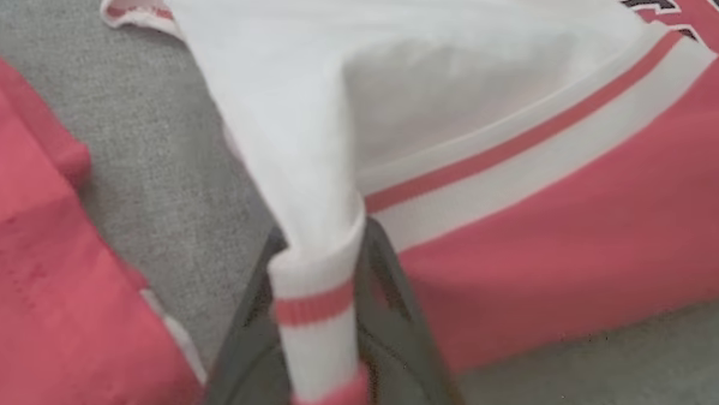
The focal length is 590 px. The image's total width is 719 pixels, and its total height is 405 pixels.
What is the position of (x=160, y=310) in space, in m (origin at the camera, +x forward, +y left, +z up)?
(0.124, 0.043, -0.023)

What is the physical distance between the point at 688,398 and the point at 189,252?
12.4 centimetres

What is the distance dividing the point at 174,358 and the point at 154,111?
0.08 meters

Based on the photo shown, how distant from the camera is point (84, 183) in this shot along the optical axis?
5.69 inches

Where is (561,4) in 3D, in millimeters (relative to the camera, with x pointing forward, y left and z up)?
(160, -54, 54)

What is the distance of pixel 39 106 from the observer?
15.1 centimetres

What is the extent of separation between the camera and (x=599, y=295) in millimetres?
130

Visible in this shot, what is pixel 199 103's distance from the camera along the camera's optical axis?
165 millimetres

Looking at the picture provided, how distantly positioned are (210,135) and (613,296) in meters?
0.11

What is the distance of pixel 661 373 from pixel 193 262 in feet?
0.38

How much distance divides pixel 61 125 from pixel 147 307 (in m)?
0.07

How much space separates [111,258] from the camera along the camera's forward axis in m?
0.12

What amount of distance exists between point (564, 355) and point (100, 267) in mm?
107

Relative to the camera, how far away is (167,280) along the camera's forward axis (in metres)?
0.14

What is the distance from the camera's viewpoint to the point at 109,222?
0.14 m

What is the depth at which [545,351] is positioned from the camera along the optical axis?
143mm

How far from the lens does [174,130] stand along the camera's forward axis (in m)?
0.16

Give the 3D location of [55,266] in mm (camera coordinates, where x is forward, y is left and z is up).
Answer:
(116, 62, -13)
